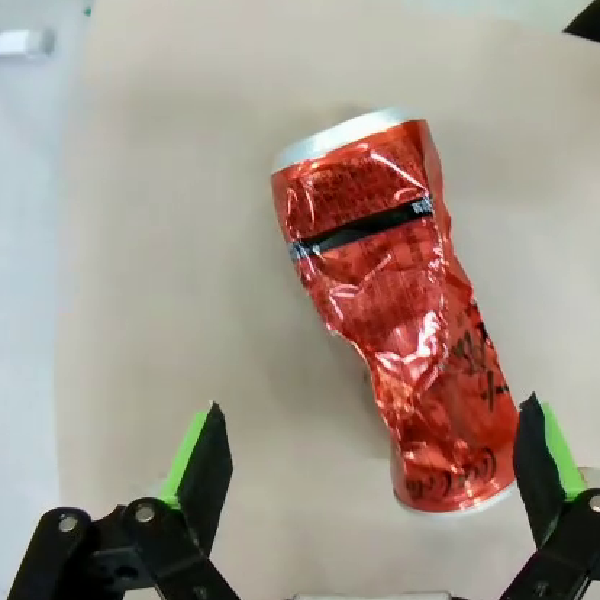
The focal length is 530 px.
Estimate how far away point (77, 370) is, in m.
0.20
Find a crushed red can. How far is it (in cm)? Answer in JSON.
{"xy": [358, 189], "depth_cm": 14.6}
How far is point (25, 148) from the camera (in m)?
1.00
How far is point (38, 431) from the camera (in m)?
1.08
